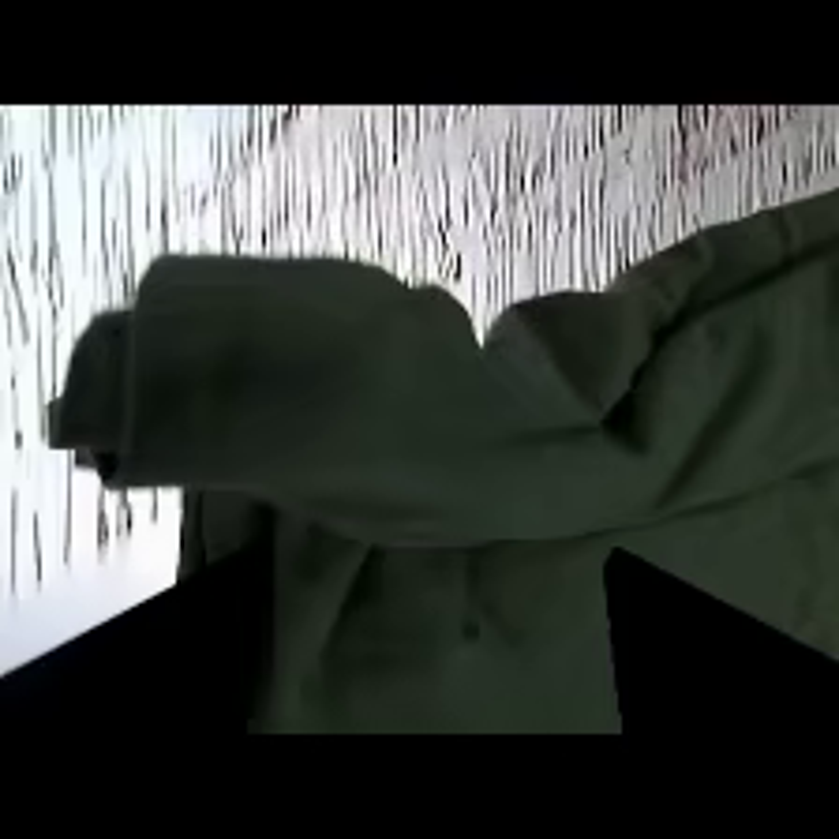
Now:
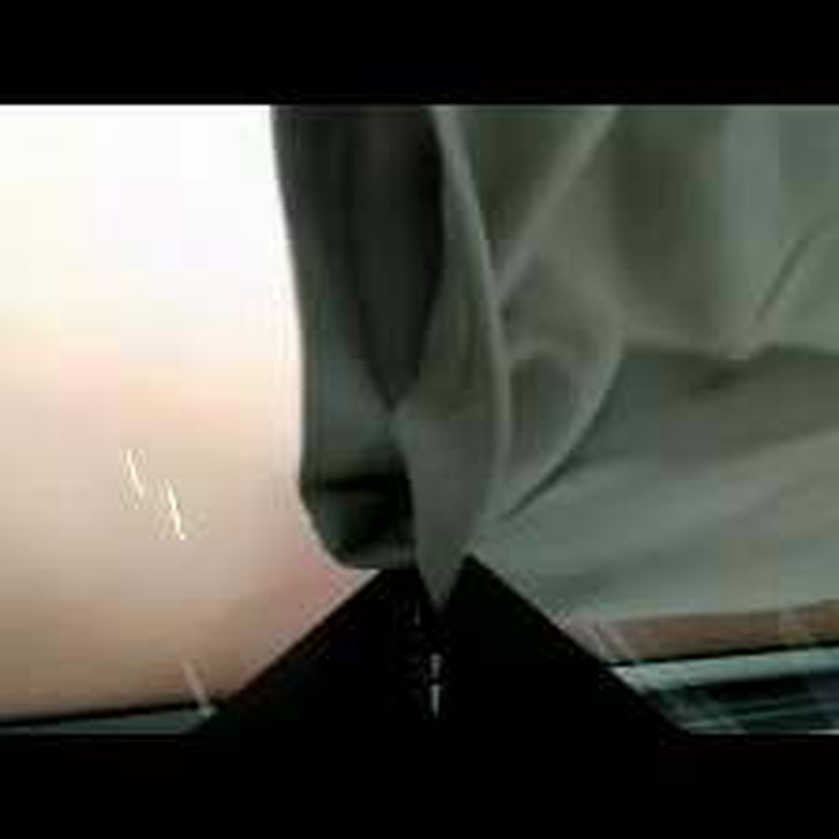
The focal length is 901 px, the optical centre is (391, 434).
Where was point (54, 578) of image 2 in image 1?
out of view
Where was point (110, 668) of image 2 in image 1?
out of view
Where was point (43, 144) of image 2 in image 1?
out of view
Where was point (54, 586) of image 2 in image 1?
out of view
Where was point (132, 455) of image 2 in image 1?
out of view
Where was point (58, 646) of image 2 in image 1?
out of view
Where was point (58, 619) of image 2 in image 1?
out of view
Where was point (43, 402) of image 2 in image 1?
out of view
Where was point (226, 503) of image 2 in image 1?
out of view
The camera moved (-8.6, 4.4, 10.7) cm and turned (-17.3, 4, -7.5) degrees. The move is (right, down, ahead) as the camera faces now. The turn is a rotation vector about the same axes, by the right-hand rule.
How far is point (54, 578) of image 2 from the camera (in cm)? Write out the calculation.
Match in image 1: out of view, so can't triangulate
Depth ≈ 24.7 cm
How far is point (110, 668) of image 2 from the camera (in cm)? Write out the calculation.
Match in image 1: out of view, so can't triangulate
Depth ≈ 26.5 cm
